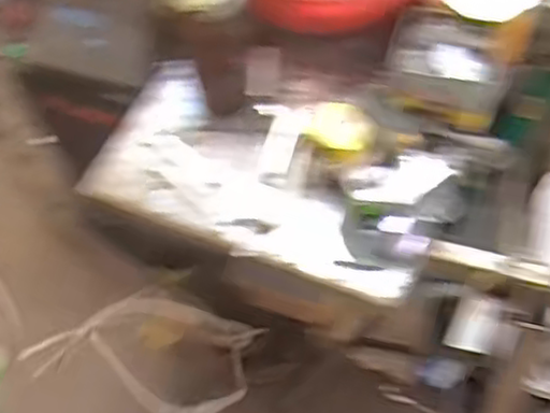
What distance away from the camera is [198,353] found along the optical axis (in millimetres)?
1276

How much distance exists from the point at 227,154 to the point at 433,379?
627mm

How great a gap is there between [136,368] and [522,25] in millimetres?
772

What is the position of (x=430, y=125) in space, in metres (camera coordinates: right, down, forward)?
(0.197, -0.102, 0.978)

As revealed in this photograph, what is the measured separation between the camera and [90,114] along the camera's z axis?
1295 millimetres

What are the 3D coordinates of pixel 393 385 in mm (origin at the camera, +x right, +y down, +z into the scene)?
(220, 331, 1408)

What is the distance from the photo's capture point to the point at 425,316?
1326mm

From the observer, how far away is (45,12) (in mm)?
1253

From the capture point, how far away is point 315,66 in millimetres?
1087

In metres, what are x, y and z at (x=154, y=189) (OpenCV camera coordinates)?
(-0.149, -0.019, 0.995)

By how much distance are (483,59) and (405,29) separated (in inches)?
4.19

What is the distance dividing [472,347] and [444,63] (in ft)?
1.236

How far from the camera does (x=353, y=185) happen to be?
3.014ft

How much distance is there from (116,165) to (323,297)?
48.6 cm

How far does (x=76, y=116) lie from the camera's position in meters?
1.305

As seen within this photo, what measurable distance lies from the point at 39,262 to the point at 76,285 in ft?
0.315

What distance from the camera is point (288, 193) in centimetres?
96.5

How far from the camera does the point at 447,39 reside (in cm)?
97.8
